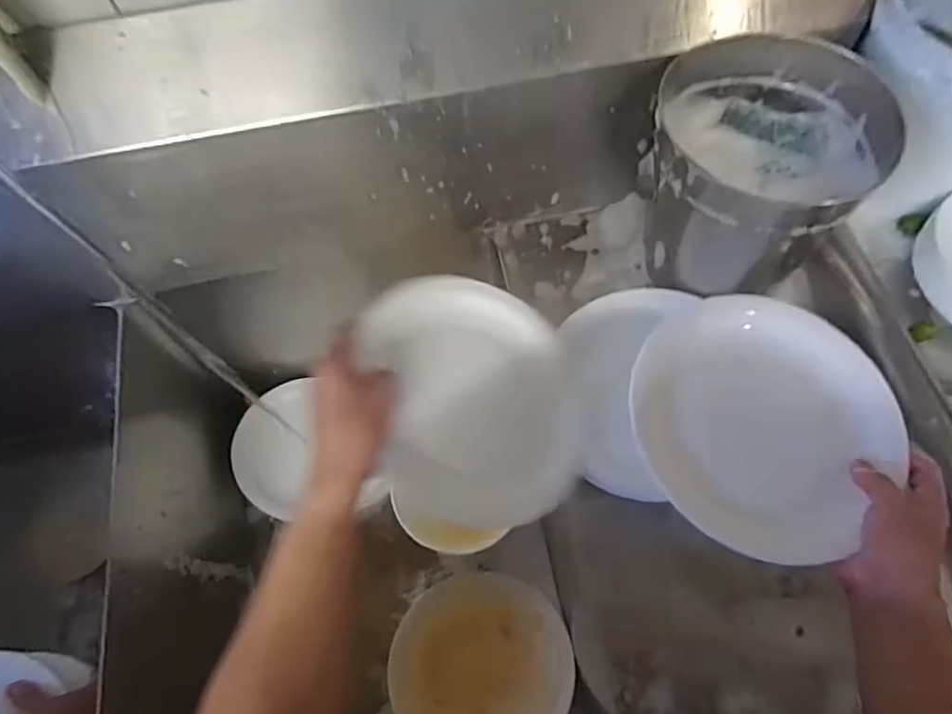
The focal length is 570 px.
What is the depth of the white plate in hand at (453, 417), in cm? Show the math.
Endpoints: (469, 277), (469, 527)
True size ≈ 22.9 cm
Apparent size = 527 - 277 = 250 px
Depth = focal length · true size / apparent size = 570 · 22.9 / 250 = 52.2 cm
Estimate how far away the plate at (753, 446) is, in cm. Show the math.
Endpoints: (634, 429), (907, 431)
True size ≈ 22.5 cm
Apparent size = √((907 - 634)² + (431 - 429)²) = 273 px
Depth = focal length · true size / apparent size = 570 · 22.5 / 273 = 47.0 cm
